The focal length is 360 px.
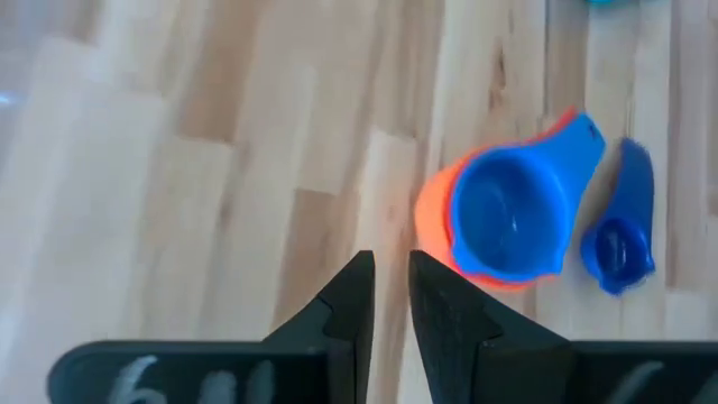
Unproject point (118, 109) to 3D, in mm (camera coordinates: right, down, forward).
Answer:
(-148, -58, 219)

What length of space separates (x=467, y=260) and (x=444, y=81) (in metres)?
0.147

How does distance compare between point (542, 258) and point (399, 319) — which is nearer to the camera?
point (542, 258)

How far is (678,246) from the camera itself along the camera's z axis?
30.5 centimetres

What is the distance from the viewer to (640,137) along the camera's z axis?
1.018 ft

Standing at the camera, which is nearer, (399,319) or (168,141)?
(168,141)

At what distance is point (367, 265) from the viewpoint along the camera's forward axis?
94mm

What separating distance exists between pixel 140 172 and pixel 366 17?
18.6 centimetres

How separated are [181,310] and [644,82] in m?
0.411

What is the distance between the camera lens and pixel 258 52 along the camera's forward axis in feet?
0.798

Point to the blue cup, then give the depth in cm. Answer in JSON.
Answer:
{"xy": [511, 213], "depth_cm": 23.6}

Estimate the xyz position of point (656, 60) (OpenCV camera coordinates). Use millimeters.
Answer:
(268, -132, 326)

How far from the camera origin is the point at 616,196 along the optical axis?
275 millimetres

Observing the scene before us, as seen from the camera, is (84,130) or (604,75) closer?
(84,130)

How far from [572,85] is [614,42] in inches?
2.63

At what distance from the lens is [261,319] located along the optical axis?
22.4 centimetres

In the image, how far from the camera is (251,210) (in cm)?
23.0

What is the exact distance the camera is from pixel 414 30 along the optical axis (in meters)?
0.272
